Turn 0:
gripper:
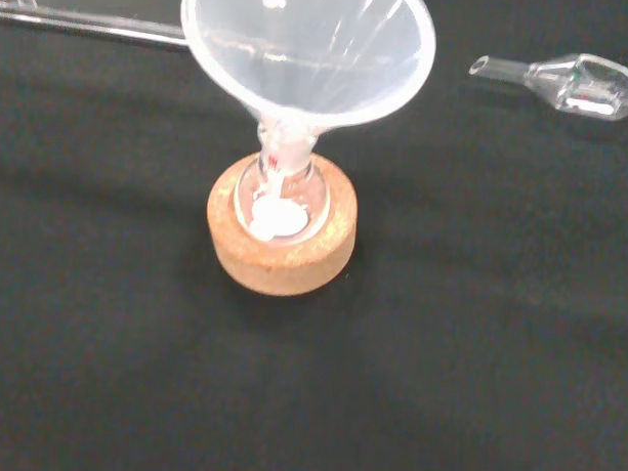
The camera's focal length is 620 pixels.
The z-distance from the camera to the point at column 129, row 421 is 29.5 centimetres.
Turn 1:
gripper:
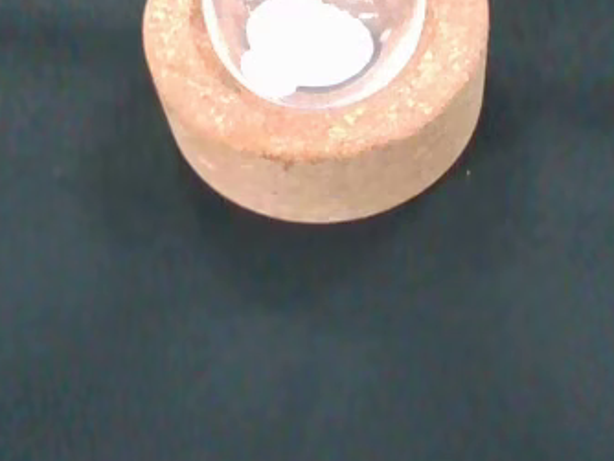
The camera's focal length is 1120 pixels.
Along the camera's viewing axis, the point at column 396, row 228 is 26.1 centimetres out.
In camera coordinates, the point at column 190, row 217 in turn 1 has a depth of 26.6 centimetres.
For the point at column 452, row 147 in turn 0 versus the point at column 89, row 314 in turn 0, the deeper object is the point at column 452, row 147 in turn 0.
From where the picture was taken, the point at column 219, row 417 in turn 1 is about 24.3 centimetres away.
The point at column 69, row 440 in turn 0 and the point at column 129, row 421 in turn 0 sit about 2.8 centimetres from each other.
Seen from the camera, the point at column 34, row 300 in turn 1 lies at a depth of 25.9 centimetres.
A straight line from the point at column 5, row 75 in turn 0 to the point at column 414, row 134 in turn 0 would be 27.4 centimetres long.
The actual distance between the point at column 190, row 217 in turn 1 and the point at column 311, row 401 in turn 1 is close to 5.4 centimetres.
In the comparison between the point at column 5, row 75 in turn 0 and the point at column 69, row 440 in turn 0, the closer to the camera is the point at column 69, row 440 in turn 0.
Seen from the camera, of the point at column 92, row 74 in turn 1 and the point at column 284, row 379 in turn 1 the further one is the point at column 92, row 74 in turn 1.
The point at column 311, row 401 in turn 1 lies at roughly 24.3 centimetres from the camera.
